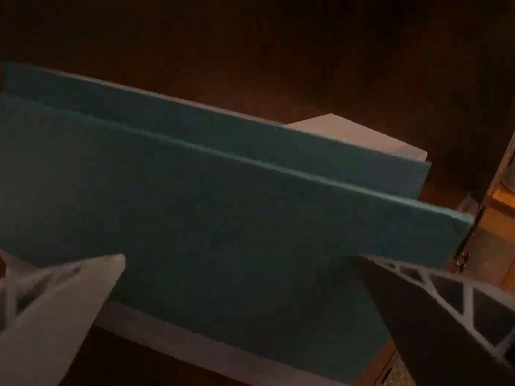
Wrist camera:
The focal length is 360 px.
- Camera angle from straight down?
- 58 deg
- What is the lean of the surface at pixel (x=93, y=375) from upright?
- 90 deg
